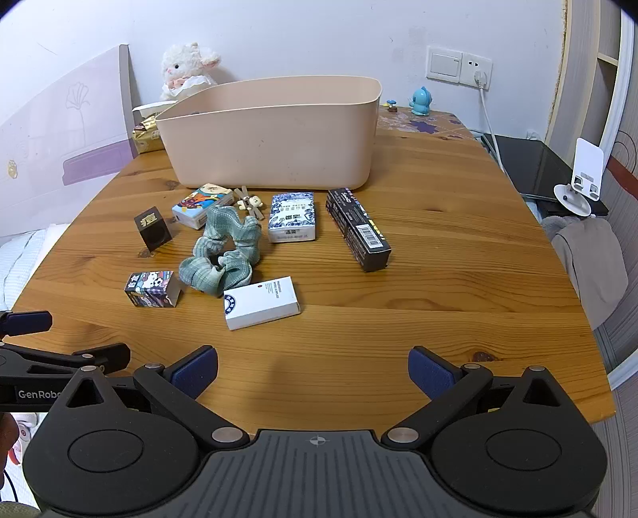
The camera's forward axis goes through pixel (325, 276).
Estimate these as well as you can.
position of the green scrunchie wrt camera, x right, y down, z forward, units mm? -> (-74, -6, 253)
